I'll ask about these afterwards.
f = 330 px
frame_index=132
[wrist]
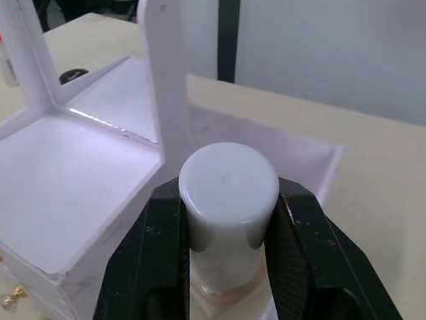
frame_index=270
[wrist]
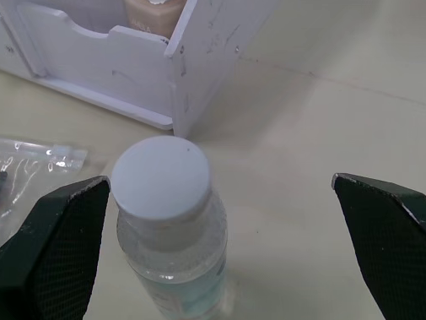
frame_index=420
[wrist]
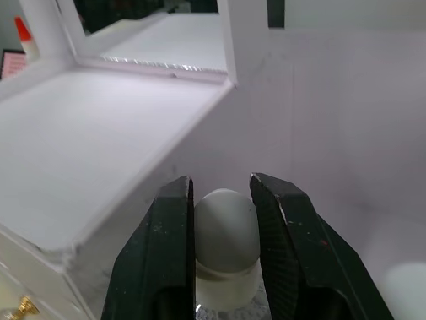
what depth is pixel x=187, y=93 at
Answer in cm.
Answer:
17.0 centimetres
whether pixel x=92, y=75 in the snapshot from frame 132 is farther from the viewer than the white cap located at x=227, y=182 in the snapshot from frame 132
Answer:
Yes
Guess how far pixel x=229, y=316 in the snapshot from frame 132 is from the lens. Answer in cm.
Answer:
10.8 centimetres
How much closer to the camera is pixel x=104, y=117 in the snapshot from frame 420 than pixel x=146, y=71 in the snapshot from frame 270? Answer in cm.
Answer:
2.6 centimetres
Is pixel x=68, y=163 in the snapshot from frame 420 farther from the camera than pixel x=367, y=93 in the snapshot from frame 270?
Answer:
No
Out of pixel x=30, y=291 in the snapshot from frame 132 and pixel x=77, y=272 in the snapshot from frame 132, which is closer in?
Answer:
Pixel x=77, y=272 in the snapshot from frame 132
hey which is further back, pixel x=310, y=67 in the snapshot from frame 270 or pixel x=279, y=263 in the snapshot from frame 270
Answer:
Pixel x=310, y=67 in the snapshot from frame 270
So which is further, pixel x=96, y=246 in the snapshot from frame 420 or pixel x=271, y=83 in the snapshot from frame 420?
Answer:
Pixel x=271, y=83 in the snapshot from frame 420
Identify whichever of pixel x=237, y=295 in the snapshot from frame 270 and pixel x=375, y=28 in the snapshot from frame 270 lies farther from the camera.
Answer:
Pixel x=375, y=28 in the snapshot from frame 270
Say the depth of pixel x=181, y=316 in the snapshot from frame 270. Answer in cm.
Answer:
14.1 centimetres
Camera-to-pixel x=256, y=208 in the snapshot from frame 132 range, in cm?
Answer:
7.8 centimetres
